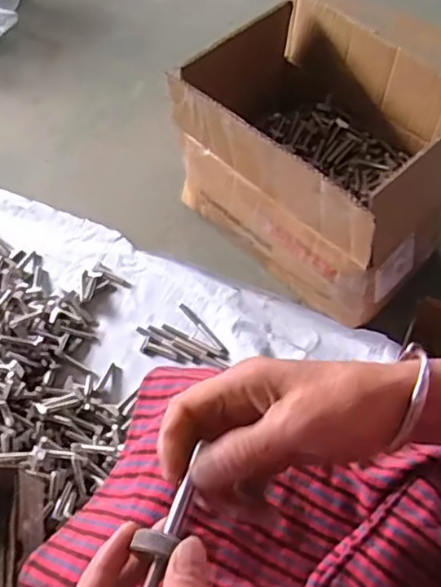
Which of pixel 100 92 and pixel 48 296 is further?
pixel 100 92

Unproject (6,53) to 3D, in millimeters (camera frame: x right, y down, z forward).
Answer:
(-421, -478, 1225)

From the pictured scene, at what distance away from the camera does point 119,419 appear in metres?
0.816

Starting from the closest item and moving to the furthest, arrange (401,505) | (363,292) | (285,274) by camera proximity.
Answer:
(401,505) < (363,292) < (285,274)

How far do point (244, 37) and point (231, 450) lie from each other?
0.727 meters

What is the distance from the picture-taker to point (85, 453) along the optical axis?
75.2 cm

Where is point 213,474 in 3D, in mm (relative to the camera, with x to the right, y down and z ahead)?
(-3, 89, 309)

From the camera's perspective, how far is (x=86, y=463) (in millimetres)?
747

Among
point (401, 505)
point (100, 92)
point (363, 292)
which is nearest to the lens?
point (401, 505)

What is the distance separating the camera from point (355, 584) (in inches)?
14.85

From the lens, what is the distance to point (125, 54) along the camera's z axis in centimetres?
113.5

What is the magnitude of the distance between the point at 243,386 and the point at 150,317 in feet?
1.926

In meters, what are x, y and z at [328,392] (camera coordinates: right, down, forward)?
(0.055, 0.049, 0.311)

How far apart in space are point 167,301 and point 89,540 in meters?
0.525

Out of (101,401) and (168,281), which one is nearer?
(101,401)

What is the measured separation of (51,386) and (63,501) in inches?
6.78

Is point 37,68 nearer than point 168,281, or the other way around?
point 168,281

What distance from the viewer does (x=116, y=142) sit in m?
1.084

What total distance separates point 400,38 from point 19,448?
1026 mm

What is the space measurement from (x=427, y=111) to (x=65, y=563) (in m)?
0.691

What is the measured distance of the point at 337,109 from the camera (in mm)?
929

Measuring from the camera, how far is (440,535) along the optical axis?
0.378 meters

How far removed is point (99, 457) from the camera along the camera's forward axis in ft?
2.473
